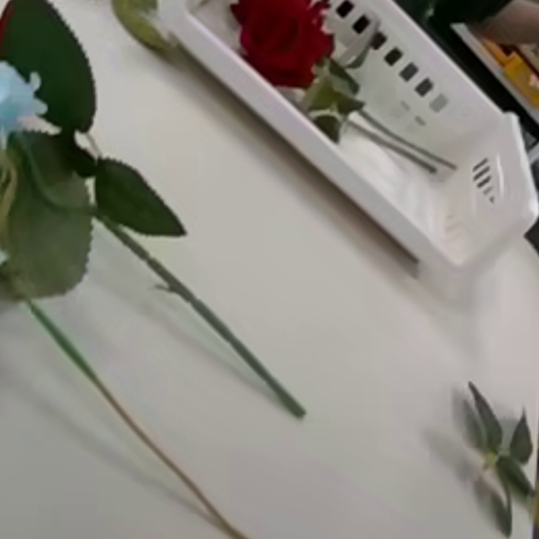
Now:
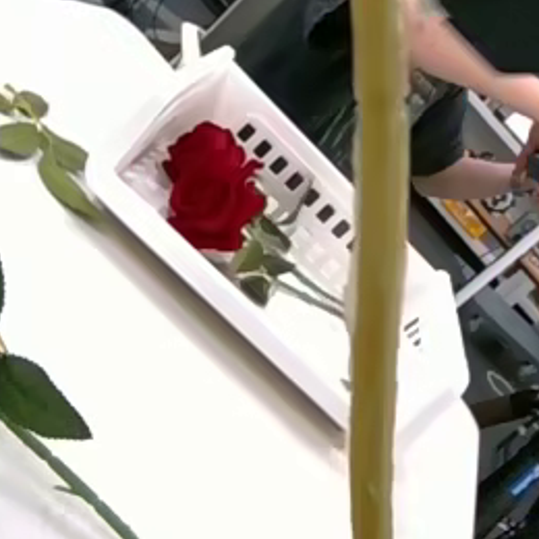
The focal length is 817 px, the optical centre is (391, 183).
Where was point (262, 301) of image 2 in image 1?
[334, 138]
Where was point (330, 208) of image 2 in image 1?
[397, 51]
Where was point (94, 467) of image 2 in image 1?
[187, 273]
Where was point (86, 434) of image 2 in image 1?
[180, 231]
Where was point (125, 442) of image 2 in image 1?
[214, 254]
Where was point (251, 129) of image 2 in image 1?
out of view
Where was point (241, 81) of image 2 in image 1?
out of view
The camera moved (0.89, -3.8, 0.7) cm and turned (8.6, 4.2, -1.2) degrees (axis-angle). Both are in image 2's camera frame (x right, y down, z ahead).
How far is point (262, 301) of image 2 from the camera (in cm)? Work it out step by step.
In image 1: (334, 138)
Lens distortion: small
With the camera's turn undone = (334, 138) rotated by (-8.6, -4.2, 1.2) degrees = (273, 259)
Parallax in y = 259 - 301 = -42 px
Pixels from centre = 259 - 183 = 76 px
Depth = (focal length * move down - pixels from centre * move ahead) / parallax = (817 * (-3.8) - 76 * 0.7) / (-42) = (-3104.6 - 53.2) / (-42) = -3157.8 / (-42) = 75.2 cm
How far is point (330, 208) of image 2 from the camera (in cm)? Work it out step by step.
In image 1: (397, 51)
Lens distortion: small
With the camera's turn undone = (397, 51) rotated by (-8.6, -4.2, 1.2) degrees = (339, 174)
Parallax in y = 174 - 208 = -34 px
Pixels from centre = 174 - 183 = -9 px
Depth = (focal length * move down - pixels from centre * move ahead) / parallax = (817 * (-3.8) - (-9) * 0.7) / (-34) = (-3104.6 - (-6.3)) / (-34) = -3098.3 / (-34) = 91.1 cm
